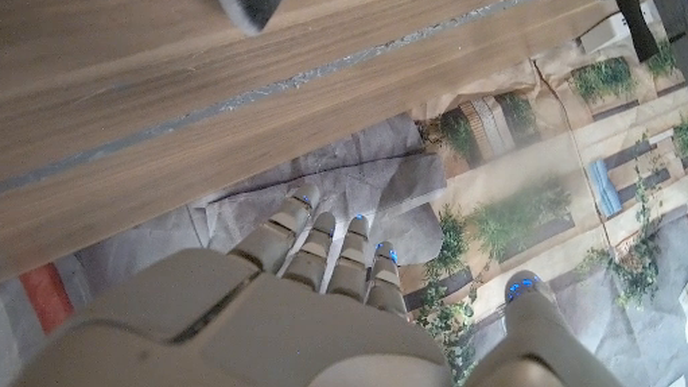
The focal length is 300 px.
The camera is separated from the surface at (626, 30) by 27 inches.
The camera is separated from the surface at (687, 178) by 29 inches.
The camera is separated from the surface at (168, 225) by 20 inches.
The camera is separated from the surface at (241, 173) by 19 inches.
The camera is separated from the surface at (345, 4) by 9 inches.
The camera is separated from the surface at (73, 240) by 16 inches.
